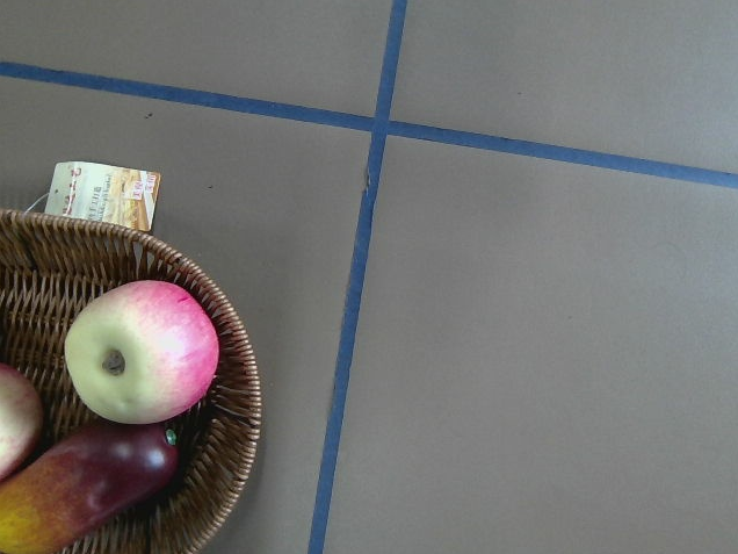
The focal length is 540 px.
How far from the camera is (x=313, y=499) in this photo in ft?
1.204

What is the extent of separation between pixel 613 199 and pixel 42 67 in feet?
1.334

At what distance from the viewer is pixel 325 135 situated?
14.65 inches

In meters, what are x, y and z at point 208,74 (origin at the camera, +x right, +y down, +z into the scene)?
(-0.111, -0.140, 0.372)

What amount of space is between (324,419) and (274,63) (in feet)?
0.817

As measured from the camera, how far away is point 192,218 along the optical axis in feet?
1.212

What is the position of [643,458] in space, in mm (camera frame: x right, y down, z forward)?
(190, 126, 372)

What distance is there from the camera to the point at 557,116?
375 millimetres

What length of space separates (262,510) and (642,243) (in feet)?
1.050

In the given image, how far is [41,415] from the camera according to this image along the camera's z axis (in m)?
0.335

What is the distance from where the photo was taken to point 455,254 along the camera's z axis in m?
0.372

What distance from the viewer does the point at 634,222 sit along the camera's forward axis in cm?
37.4

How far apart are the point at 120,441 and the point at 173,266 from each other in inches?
4.15

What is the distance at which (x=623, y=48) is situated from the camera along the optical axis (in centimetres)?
37.6

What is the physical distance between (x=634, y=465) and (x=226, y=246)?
12.59 inches

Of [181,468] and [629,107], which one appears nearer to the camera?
[181,468]

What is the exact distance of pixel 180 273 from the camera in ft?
1.078

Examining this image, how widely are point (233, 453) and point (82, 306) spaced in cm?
14.1

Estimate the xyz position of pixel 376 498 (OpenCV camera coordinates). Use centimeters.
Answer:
(0.5, 15.2, 36.8)
